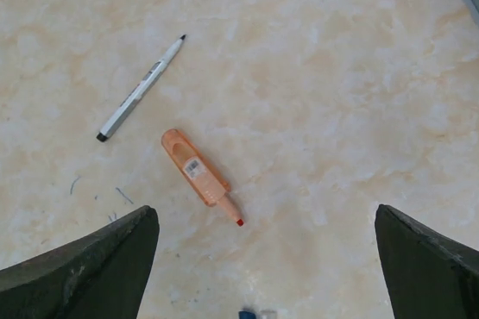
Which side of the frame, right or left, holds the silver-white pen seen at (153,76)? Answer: left
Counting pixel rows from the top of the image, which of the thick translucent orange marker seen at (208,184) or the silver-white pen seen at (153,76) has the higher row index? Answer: the thick translucent orange marker
